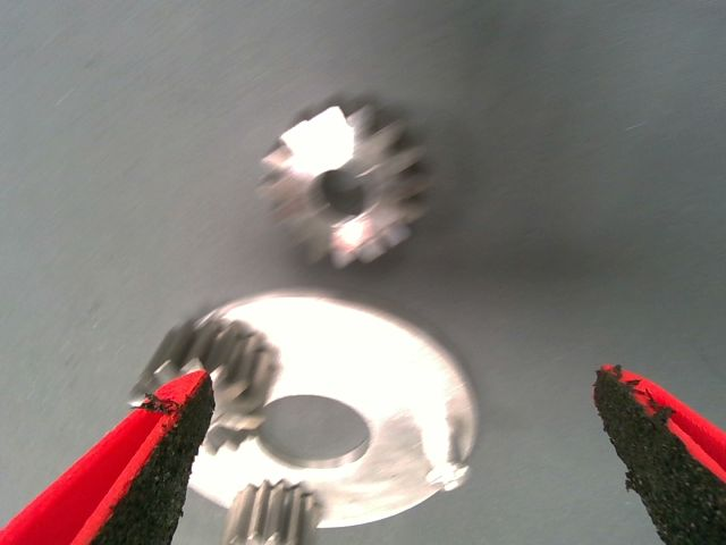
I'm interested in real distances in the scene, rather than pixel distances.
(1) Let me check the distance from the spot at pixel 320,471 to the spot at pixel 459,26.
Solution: Around 0.183m.
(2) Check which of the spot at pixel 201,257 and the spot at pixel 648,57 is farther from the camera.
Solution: The spot at pixel 201,257.
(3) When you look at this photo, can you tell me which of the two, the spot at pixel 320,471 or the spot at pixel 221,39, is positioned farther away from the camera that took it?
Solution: The spot at pixel 320,471.
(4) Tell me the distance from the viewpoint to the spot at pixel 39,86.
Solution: Around 0.116m.
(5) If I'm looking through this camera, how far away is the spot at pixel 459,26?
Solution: Around 0.105m.
